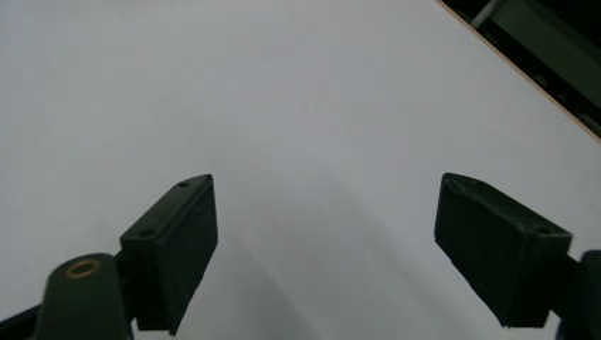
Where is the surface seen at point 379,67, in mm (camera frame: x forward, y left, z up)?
(260, -67, 87)

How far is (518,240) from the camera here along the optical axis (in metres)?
0.07

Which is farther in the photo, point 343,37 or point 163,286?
point 343,37

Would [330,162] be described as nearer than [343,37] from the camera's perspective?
Yes

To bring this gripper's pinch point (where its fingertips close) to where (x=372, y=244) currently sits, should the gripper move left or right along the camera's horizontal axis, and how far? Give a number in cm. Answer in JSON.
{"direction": "right", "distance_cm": 3.3}

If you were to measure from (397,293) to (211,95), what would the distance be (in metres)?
0.16

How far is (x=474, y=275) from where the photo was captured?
0.267 feet

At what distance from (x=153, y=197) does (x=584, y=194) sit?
1.104 ft

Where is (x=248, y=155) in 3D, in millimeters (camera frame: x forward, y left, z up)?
(180, 30, 9)

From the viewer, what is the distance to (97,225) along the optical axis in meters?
0.14

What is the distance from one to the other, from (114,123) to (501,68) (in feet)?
1.20

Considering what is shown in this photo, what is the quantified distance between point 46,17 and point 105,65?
1.87 inches

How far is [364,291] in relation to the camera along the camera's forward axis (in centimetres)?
16.3

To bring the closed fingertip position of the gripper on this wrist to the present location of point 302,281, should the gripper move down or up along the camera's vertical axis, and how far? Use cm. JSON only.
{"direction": "down", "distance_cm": 5.0}

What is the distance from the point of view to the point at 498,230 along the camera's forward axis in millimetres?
73

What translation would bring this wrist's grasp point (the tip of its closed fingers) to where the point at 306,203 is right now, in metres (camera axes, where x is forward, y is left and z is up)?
(0.064, 0.005, -0.013)

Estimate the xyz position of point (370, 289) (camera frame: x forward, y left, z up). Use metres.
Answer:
(0.164, -0.038, -0.064)

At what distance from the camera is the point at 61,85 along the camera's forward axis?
0.540 ft

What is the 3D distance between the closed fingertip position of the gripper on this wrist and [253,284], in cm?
6.7

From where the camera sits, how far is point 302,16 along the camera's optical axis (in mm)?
261

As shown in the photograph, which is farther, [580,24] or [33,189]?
[580,24]

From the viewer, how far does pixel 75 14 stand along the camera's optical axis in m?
0.19

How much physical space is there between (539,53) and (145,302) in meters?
1.79

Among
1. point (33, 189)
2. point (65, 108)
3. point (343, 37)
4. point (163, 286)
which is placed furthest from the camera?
point (343, 37)

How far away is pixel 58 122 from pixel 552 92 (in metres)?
2.24

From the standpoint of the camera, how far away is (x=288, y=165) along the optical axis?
0.18m

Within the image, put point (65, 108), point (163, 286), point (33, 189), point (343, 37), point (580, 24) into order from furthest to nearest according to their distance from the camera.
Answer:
point (580, 24) > point (343, 37) > point (65, 108) > point (33, 189) > point (163, 286)
